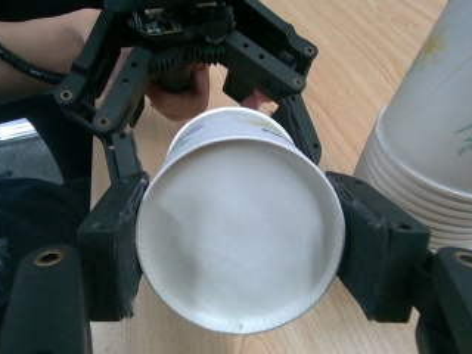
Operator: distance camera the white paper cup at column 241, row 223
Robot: 8.1 cm
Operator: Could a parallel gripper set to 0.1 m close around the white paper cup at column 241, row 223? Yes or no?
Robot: yes
